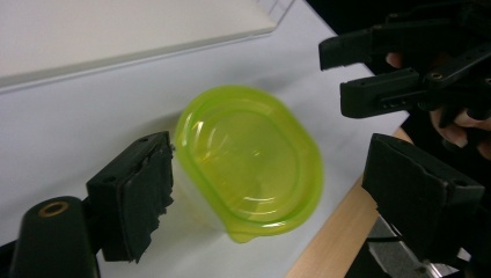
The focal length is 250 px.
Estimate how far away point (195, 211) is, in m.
0.189
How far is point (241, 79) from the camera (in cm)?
28.7
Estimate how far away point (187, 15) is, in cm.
27.7
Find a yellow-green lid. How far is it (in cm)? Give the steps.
Location: (248, 154)
Edges: (204, 93), (297, 224)
Span in the image = sqrt((297 - 204)^2 + (224 - 93)^2) = 161 px
Real span: about 10.3 cm
Depth = focal length * real span / span in the image = 250 * 10.3 / 161 = 16.0 cm
